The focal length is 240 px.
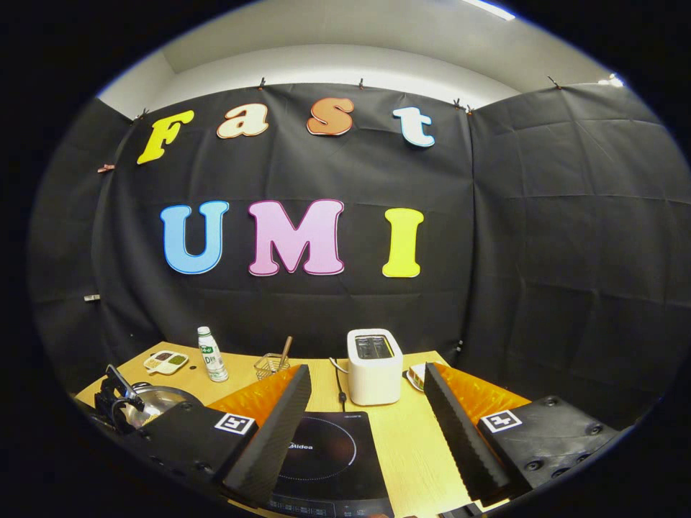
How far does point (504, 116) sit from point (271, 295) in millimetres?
1542

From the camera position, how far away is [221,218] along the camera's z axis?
2.779ft

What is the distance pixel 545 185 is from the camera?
2.021 ft

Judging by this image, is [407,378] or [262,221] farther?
[262,221]

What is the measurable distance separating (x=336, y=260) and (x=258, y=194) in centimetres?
44.8

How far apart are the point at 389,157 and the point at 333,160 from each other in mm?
256

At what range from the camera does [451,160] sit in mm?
989

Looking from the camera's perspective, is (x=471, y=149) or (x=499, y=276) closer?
(x=499, y=276)

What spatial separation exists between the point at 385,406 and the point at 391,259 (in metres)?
0.65

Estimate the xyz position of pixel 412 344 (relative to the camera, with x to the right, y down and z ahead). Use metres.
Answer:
(0.294, 0.440, 0.943)

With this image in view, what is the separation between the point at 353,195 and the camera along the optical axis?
927 millimetres

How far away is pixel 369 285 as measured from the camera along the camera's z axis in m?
0.94

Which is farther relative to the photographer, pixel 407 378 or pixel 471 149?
pixel 471 149

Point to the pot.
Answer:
(154, 403)

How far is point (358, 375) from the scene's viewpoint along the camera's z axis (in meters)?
0.46

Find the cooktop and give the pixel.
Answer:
(330, 453)

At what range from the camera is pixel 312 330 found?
910 mm

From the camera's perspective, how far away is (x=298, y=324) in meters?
0.91

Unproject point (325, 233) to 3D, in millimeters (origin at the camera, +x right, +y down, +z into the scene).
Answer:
(-80, -116, 917)
